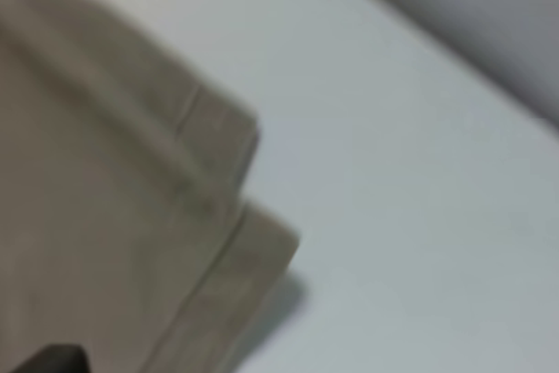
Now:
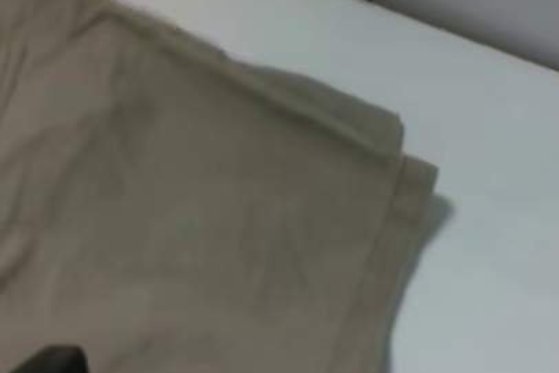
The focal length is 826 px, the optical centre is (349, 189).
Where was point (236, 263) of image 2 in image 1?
out of view
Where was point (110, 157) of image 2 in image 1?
out of view
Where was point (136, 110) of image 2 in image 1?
out of view
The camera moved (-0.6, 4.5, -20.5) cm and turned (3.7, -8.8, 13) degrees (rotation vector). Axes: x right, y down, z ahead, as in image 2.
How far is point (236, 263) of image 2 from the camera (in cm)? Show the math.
Same point in image 1: out of view, so can't triangulate
Depth by eye: about 43.7 cm
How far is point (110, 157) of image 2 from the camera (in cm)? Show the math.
Same point in image 1: out of view, so can't triangulate
Depth by eye: about 43.9 cm
